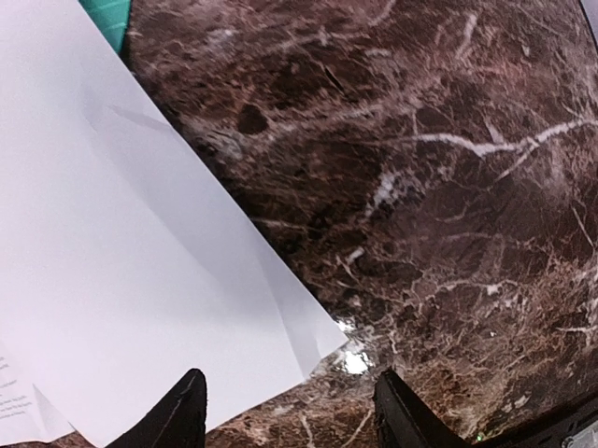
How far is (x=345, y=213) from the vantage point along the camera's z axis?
163 mm

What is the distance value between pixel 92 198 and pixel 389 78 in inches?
7.06

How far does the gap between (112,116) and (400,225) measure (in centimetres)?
17.0

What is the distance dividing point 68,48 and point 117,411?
242 millimetres

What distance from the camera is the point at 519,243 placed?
16.5 cm

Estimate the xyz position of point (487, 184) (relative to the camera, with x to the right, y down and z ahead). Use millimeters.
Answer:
(115, -24, 162)

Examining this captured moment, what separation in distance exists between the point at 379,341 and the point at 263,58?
0.553 feet

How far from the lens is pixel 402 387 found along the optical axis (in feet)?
0.258

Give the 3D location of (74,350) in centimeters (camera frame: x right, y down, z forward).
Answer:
(-14.2, 8.3, 16.6)

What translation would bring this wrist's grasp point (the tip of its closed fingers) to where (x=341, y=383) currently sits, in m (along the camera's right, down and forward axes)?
(0.029, 0.040, 0.076)

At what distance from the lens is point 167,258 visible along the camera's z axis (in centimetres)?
16.2

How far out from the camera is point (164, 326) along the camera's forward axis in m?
0.165

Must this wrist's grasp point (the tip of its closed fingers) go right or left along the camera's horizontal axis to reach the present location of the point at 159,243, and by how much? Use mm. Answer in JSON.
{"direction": "left", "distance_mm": 71}

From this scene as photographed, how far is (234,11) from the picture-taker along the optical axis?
0.503 feet

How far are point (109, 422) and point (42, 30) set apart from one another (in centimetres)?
27.9

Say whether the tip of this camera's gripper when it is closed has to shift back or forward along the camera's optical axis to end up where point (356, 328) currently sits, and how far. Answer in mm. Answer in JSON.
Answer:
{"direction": "forward", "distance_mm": 73}

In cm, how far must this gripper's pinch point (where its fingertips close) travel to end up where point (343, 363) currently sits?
8.5

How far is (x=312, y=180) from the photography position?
16.1 centimetres

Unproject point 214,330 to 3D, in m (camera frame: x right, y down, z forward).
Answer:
(-0.042, 0.058, 0.166)

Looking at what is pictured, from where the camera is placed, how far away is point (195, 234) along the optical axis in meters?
0.162

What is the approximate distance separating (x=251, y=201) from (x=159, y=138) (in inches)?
2.39

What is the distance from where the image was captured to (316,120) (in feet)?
0.521
